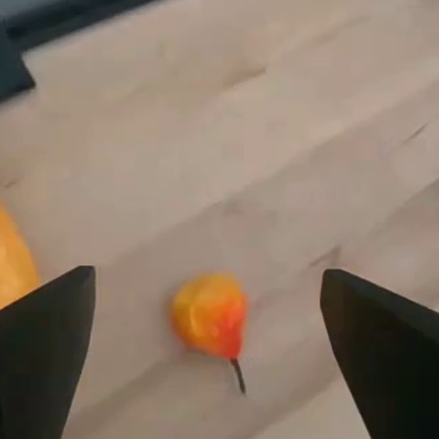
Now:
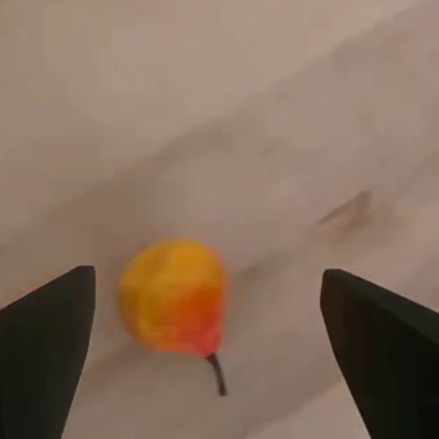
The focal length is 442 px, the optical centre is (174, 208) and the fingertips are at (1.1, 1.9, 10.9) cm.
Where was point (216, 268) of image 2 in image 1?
[239, 291]
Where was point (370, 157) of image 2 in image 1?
[338, 222]
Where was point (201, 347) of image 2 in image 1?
[228, 352]
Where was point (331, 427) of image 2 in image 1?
[326, 422]
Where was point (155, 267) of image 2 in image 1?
[198, 289]
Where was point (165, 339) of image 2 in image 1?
[206, 339]
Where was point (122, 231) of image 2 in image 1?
[172, 268]
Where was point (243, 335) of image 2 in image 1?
[256, 347]
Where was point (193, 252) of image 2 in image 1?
[224, 278]
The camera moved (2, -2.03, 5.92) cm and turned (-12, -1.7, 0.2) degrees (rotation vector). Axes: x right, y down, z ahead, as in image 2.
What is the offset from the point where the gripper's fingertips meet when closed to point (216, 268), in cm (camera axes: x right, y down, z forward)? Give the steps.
Match in image 1: (239, 291)
Lens distortion: small
With the camera's turn undone = (239, 291) rotated by (12, 1.7, -0.2) degrees = (251, 197)
Shift in y = 197 - 268 = -71 px
Pixels from centre = 197 - 208 = -11 px
Depth = (focal length * move down - pixels from centre * move ahead) / shift = (442 * (-2.03) - (-11) * 5.92) / (-71) = (-897.26 - (-65.12)) / (-71) = -832.14 / (-71) = 11.7 cm
Right of the camera = (x - centre x) * depth / focal length = (216 - 174) * 11.7 / 442 = 1.1 cm
Down from the camera = (y - centre y) * depth / focal length = (268 - 208) * 11.7 / 442 = 1.6 cm
Offset = (right, down, depth) - fingertips = (1.1, 1.6, 11.7) - (1.1, 1.9, 10.9) = (0.0, -0.3, 0.8) cm
Between the fingers? maybe
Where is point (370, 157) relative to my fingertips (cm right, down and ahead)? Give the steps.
Match in image 1: (338, 222)
Lens distortion: small
With the camera's turn undone = (338, 222) rotated by (12, 1.7, -0.2) degrees = (356, 128)
Shift in y = 128 - 157 = -29 px
Pixels from centre = 128 - 208 = -80 px
Depth = (focal length * move down - pixels from centre * move ahead) / shift = (442 * (-2.03) - (-80) * 5.92) / (-29) = (-897.26 - (-473.6)) / (-29) = -423.66 / (-29) = 14.6 cm
Right of the camera = (x - centre x) * depth / focal length = (370 - 174) * 14.6 / 442 = 6.5 cm
Down from the camera = (y - centre y) * depth / focal length = (157 - 208) * 14.6 / 442 = -1.7 cm
Offset = (right, down, depth) - fingertips = (6.5, -1.7, 14.6) - (1.1, 1.9, 10.9) = (5.4, -3.6, 3.7) cm
Between the fingers? no
